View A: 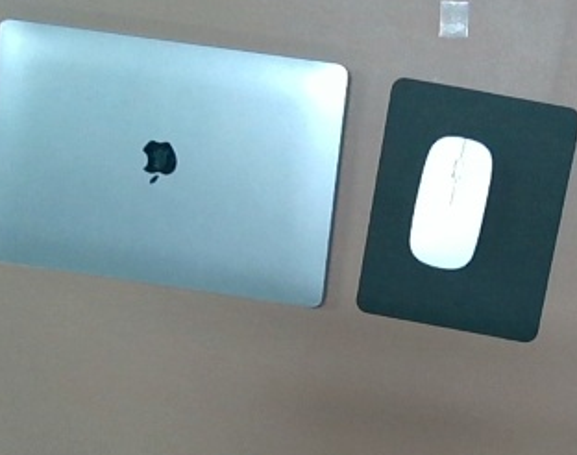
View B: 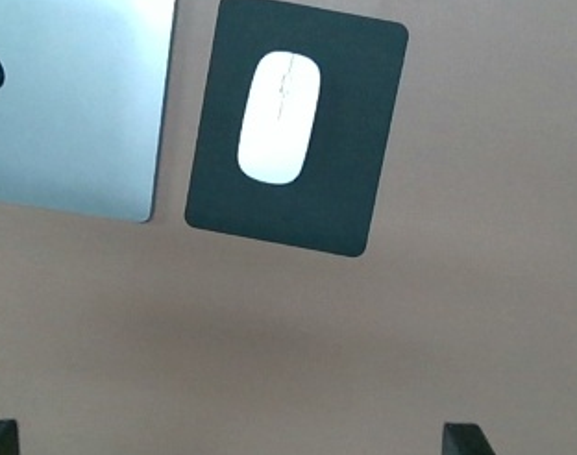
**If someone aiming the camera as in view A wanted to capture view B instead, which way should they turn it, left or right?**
right

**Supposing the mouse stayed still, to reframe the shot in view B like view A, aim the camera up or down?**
up

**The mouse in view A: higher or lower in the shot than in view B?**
lower

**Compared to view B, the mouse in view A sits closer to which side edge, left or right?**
right

